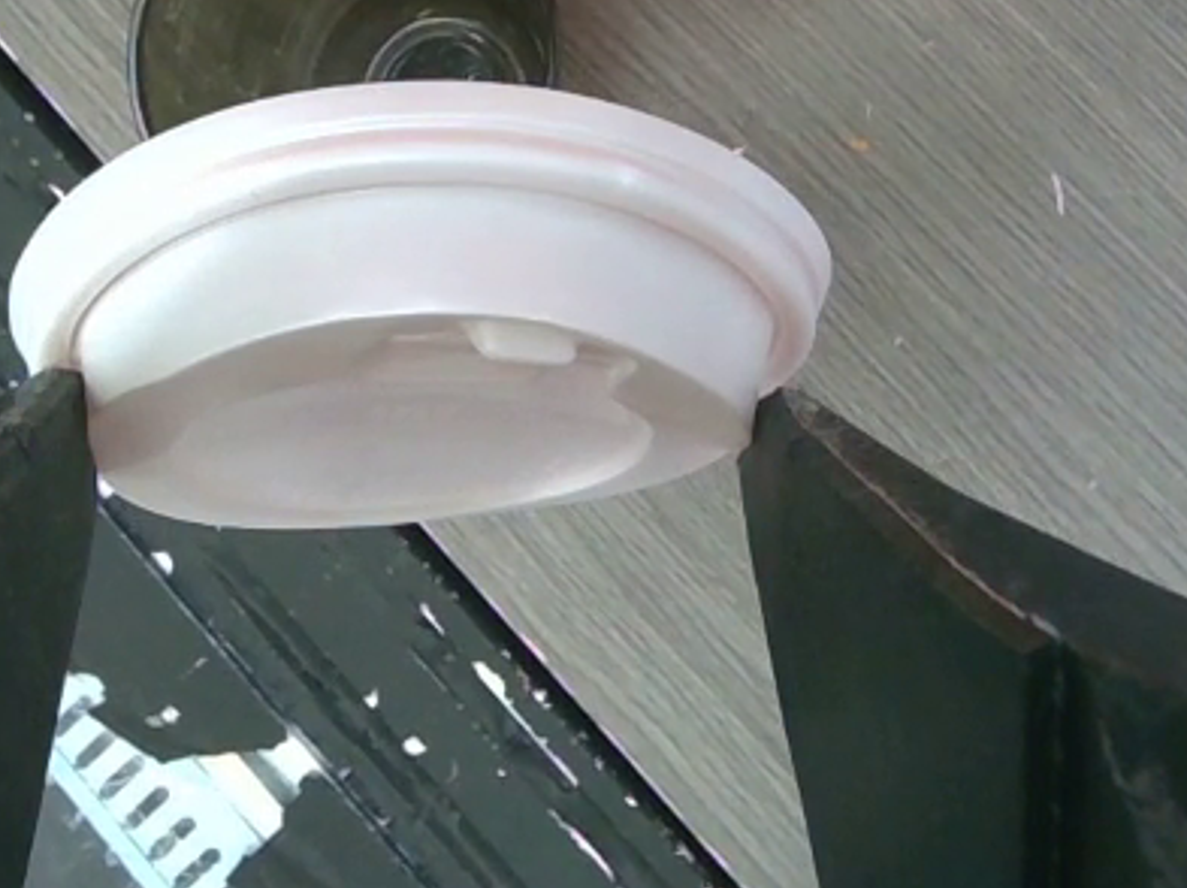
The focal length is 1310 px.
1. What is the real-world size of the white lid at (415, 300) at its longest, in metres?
0.085
